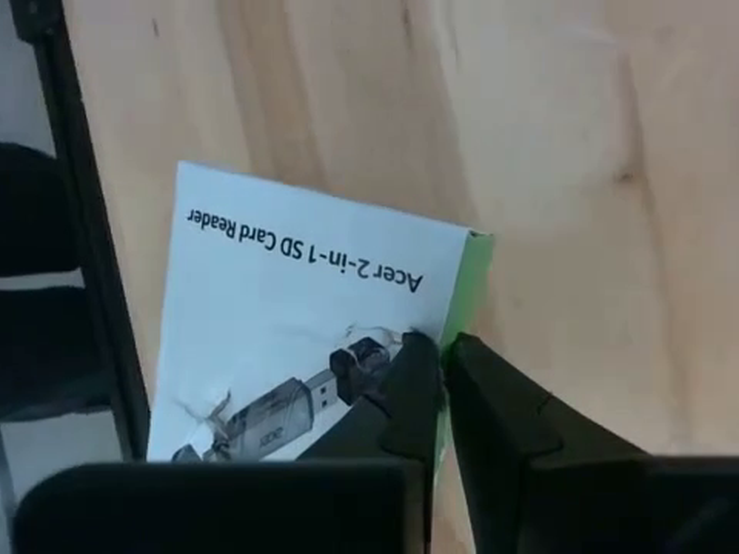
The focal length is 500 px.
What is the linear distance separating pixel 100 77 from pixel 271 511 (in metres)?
0.205

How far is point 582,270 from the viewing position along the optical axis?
12.9 cm

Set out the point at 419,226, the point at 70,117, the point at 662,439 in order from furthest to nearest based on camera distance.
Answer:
the point at 70,117 > the point at 662,439 > the point at 419,226

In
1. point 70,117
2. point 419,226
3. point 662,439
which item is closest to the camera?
point 419,226

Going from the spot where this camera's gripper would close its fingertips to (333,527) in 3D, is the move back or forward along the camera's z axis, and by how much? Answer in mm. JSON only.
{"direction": "back", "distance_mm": 70}

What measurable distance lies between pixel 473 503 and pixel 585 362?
63 millimetres

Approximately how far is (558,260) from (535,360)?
28 mm

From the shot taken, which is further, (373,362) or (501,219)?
(501,219)

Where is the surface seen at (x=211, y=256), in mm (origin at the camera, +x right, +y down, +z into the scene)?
(-38, -5, 126)

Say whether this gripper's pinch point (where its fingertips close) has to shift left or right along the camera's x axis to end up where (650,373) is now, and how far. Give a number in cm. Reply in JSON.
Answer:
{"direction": "right", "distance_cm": 5.4}

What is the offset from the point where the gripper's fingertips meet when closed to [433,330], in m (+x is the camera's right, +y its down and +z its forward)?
(-0.005, -0.007, -0.005)

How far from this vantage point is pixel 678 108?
0.382 feet

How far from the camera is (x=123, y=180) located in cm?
19.5

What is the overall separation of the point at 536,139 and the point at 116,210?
0.156 meters

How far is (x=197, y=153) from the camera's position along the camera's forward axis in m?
0.179

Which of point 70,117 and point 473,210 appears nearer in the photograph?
point 473,210

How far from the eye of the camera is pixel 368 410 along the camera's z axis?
0.071 metres

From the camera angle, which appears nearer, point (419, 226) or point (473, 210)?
point (419, 226)

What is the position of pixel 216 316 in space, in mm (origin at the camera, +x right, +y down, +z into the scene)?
(-37, 10, 127)

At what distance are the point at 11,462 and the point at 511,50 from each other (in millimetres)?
1866

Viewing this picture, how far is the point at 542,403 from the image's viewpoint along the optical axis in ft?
0.235

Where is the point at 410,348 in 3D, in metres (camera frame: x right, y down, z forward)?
(0.008, 0.014, 0.096)

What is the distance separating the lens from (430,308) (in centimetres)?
10.3

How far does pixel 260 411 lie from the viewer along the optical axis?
124 mm

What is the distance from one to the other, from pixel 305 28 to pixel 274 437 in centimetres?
12.1

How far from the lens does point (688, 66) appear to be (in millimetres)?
115

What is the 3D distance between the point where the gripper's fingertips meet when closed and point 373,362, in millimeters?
17
